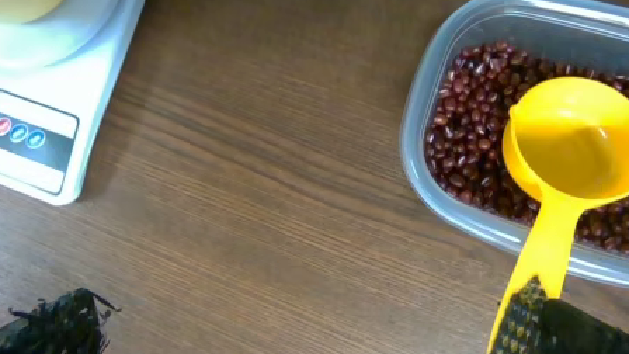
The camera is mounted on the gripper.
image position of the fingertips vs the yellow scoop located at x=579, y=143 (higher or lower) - lower
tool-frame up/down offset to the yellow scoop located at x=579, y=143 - down by 2.1 cm
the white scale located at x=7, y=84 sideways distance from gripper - left by 21.5 cm
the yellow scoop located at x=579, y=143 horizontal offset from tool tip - right by 13.2 cm
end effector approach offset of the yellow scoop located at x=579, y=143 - 14.2 cm
